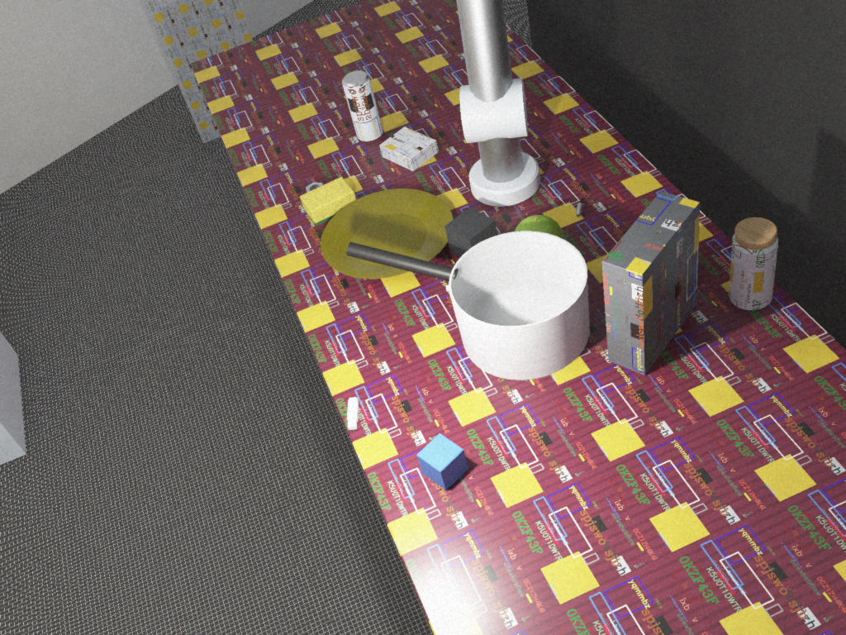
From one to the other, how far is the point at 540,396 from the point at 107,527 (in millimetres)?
1337

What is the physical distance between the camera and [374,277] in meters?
1.55

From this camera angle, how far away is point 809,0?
1.40 meters

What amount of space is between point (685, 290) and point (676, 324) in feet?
0.17

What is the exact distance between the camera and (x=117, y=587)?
6.938ft

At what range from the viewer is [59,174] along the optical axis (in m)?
3.37

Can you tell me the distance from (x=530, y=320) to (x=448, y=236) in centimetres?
22.1

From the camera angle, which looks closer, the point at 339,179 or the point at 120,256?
the point at 339,179

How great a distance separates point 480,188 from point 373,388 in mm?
441

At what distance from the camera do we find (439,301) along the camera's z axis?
1.52m

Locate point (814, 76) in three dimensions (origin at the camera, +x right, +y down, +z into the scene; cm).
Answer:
(60.8, -37.4, 146.1)

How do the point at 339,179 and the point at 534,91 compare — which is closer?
the point at 339,179

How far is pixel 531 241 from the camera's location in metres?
1.43

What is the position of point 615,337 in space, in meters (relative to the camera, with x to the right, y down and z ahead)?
(0.271, 0.028, 1.318)

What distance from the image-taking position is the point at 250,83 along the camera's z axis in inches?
83.21

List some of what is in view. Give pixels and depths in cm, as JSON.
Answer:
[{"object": "cube", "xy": [468, 231], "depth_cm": 153.3}, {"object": "plug", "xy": [353, 412], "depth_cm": 136.9}]

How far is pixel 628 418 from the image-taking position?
1289 mm

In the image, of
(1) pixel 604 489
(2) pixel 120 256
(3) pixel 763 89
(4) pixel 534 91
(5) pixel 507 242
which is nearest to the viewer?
(1) pixel 604 489
